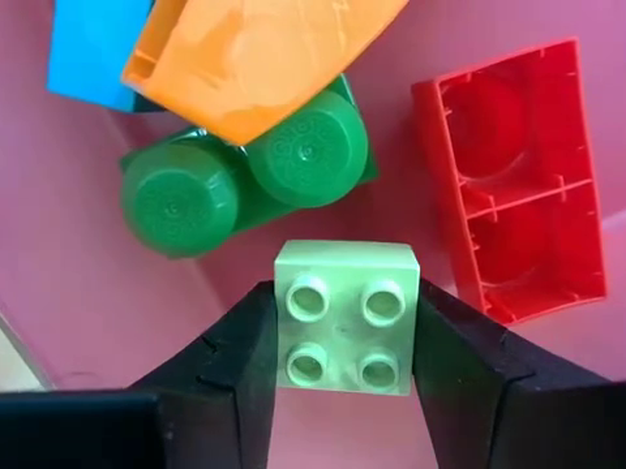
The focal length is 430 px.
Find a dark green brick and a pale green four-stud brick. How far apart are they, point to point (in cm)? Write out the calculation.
Dark green brick: pixel (240, 183), depth ≈ 9.8 cm
Pale green four-stud brick: pixel (347, 331), depth ≈ 9.5 cm
Offset in the image plane ≈ 4.2 cm
Depth offset = 9.8 - 9.5 = 0.3 cm
Total distance = √(offset in the image plane² + depth offset²) = √(4.2² + 0.3²) = 4.2 cm
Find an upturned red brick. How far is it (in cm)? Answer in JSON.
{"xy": [524, 183], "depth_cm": 11.7}
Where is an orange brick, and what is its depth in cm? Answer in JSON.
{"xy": [258, 52], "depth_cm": 7.2}
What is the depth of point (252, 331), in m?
0.077
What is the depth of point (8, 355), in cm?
14.8
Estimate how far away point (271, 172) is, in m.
0.092
